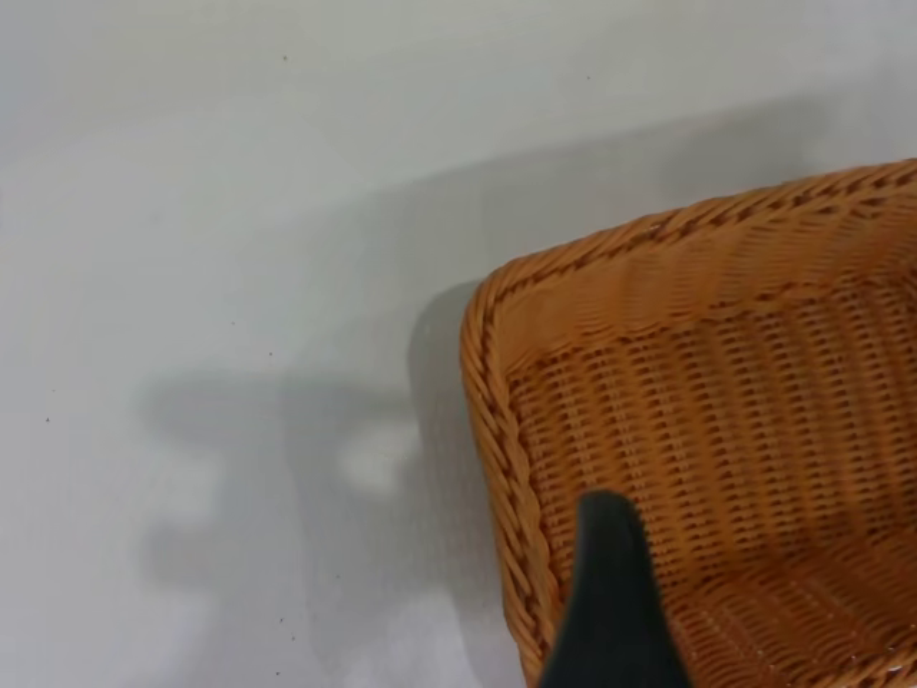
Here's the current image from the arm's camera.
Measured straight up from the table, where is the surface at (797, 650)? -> Its height is 6.7cm.
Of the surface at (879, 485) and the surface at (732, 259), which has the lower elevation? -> It's the surface at (879, 485).
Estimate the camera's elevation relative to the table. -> It's 41.5cm up.
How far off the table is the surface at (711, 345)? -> Its height is 1.6cm.
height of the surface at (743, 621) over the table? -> It's 4.3cm up.
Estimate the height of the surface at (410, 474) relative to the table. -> It's 0.0cm up.
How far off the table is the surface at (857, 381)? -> Its height is 1.8cm.
